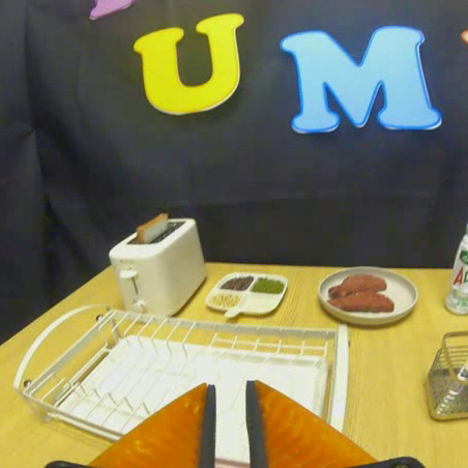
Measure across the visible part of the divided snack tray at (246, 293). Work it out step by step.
Actual size ≈ 16.7 cm
Edge pixels: (206, 295), (284, 295)
Apparent size = 284 - 206 = 78 px
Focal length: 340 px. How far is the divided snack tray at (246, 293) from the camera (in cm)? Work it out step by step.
Distance from the camera = focal length × actual size / apparent size = 340 × 16.7 / 78 = 72.8 cm
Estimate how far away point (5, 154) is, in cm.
86.5
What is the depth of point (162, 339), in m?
0.604
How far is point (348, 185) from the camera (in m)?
0.760
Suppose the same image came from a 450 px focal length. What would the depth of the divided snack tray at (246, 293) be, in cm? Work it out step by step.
Distance from the camera = focal length × actual size / apparent size = 450 × 16.7 / 78 = 96.3 cm
